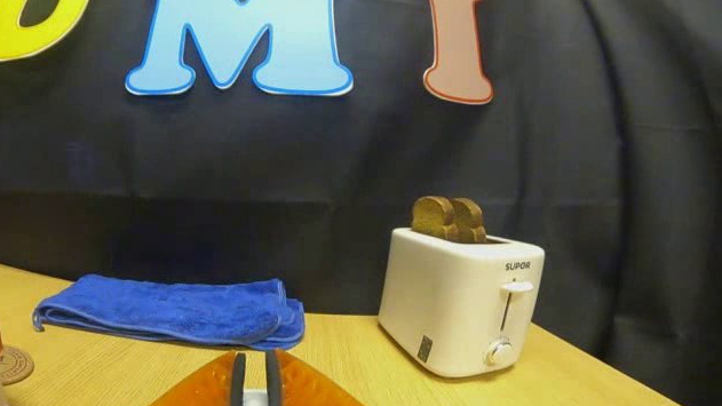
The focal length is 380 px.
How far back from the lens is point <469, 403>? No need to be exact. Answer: Approx. 0.31 m
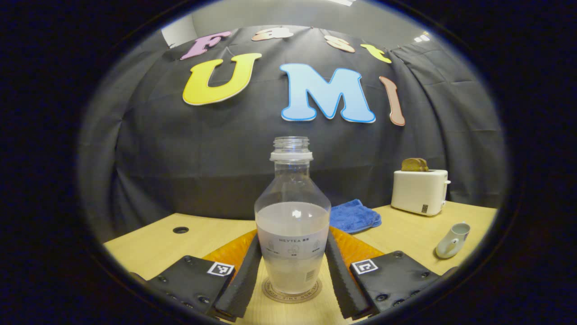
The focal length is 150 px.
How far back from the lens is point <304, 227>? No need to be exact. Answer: Approx. 0.09 m
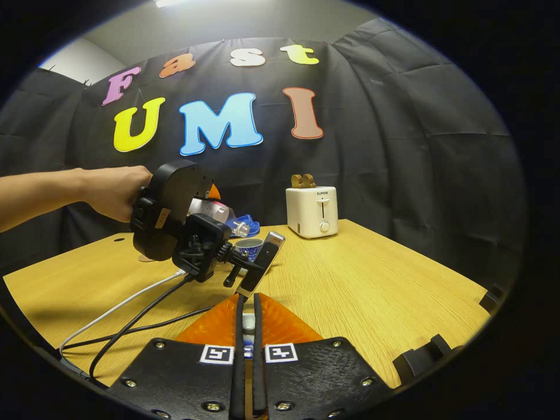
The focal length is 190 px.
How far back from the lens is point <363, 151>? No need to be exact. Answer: Approx. 0.74 m
